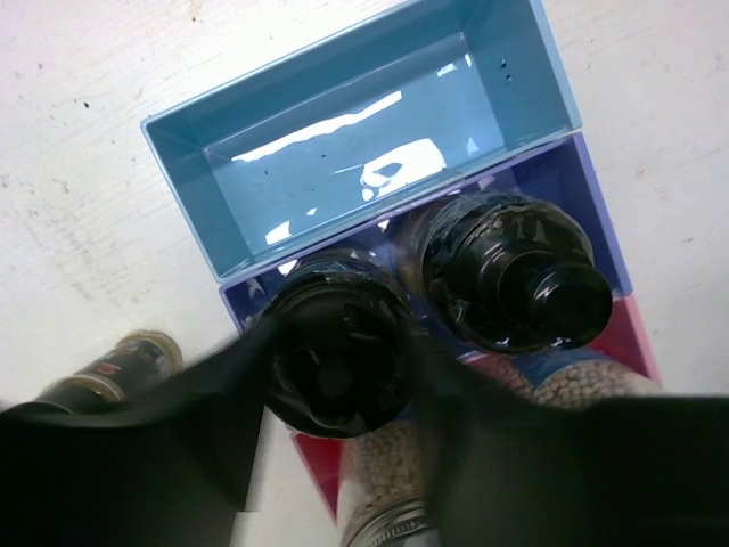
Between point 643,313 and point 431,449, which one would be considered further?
point 643,313

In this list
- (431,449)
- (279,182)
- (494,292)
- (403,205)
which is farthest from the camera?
(279,182)

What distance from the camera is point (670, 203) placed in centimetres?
26.4

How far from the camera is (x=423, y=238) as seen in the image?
17.7 centimetres

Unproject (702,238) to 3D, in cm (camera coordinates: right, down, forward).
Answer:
(21.0, -2.4, 26.8)

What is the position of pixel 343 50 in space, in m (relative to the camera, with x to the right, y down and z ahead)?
(-0.006, -0.100, 0.196)

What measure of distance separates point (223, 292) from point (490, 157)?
16.2 cm

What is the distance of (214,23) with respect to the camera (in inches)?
9.51

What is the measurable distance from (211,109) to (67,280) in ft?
0.486

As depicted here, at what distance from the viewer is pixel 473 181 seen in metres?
0.189

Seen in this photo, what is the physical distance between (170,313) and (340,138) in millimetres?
145

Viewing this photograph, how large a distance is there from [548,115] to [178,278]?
21.5 cm

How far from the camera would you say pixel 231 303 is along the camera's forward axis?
0.195 m

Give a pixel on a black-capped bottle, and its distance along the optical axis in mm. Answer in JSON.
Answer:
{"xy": [338, 362], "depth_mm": 152}

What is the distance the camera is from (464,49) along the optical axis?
243 millimetres

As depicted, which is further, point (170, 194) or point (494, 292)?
point (170, 194)

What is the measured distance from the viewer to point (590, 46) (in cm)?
24.8

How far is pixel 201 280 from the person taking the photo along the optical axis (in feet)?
0.873

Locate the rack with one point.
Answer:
(597,234)
